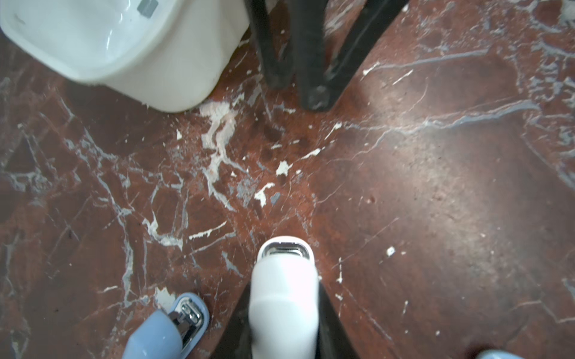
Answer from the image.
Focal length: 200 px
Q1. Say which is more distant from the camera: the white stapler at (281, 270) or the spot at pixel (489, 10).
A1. The spot at pixel (489, 10) is the farther one.

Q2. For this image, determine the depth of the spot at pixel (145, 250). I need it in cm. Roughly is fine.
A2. Looks like 16 cm.

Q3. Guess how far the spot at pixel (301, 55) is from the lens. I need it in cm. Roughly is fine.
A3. Close to 8 cm.

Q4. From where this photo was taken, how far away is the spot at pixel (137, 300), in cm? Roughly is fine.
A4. The depth is 15 cm.

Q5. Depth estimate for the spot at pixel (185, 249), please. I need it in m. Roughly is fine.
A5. Roughly 0.15 m from the viewpoint.

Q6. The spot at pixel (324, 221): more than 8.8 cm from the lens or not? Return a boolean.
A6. true

